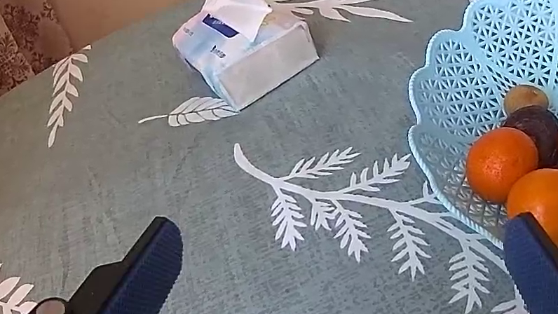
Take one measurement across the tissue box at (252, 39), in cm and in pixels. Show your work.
Actual size ≈ 9.4 cm
Edges: (200, 74), (292, 14)
Apparent size = √((292 - 200)² + (74 - 14)²) = 110 px
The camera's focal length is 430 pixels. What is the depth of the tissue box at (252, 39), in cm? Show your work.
Distance = focal length × actual size / apparent size = 430 × 9.4 / 110 = 36.7 cm
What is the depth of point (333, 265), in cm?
22.2
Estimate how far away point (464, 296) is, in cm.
18.9
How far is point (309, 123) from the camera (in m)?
0.319
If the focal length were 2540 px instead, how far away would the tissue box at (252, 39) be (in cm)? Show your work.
Distance = focal length × actual size / apparent size = 2540 × 9.4 / 110 = 217.1 cm
